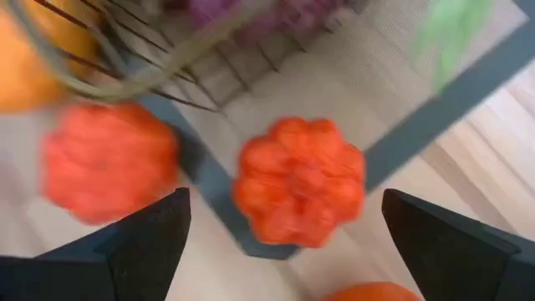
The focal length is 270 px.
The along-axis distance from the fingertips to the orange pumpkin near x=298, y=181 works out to 0.03 metres.
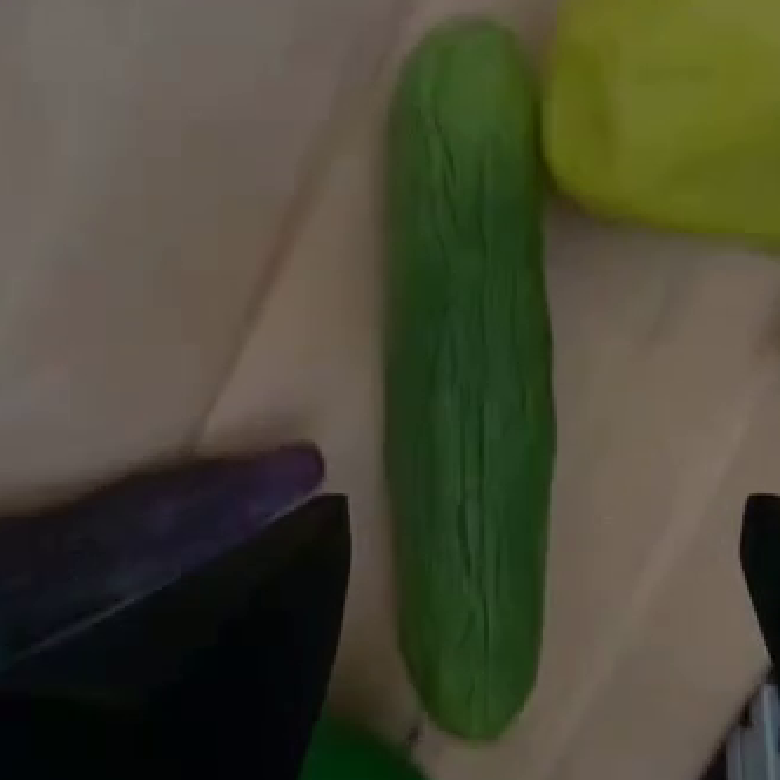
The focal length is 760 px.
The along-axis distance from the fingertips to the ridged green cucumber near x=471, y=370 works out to 0.06 metres.
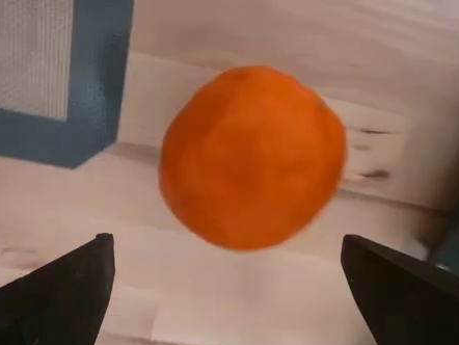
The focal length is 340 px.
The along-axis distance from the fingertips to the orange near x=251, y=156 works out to 0.02 metres.
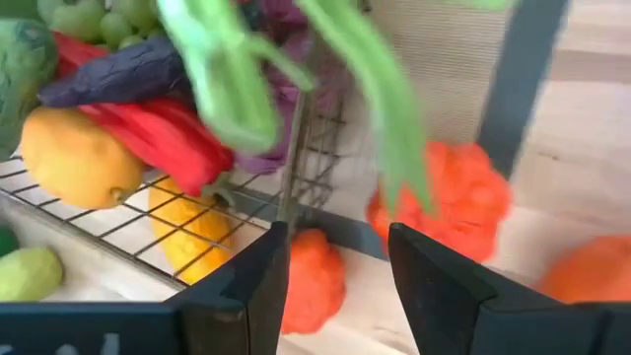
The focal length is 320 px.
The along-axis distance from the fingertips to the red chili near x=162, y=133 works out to 0.07 metres.
